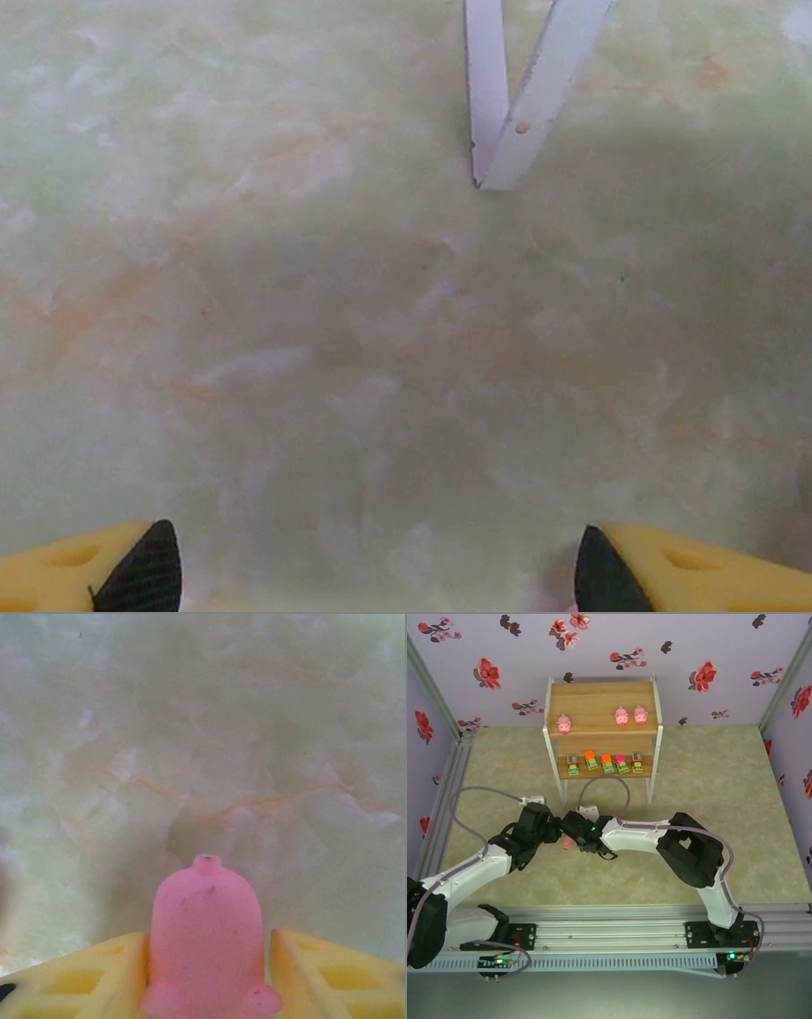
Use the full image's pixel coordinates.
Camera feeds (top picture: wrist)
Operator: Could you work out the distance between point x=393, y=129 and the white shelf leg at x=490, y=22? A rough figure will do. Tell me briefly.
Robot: Roughly 51 millimeters in a straight line.
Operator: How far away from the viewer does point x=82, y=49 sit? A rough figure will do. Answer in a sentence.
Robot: It's 205 millimeters away.
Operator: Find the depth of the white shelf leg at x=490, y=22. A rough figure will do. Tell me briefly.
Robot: Roughly 226 millimeters from the viewpoint.
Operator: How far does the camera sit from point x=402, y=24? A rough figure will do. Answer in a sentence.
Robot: That's 224 millimeters.
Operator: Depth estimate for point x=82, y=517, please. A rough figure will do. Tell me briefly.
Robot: Somewhere near 166 millimeters.
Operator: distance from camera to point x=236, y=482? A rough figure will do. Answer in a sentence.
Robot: That's 173 millimeters.
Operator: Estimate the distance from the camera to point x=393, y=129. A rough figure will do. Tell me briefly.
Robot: 211 millimeters or so.
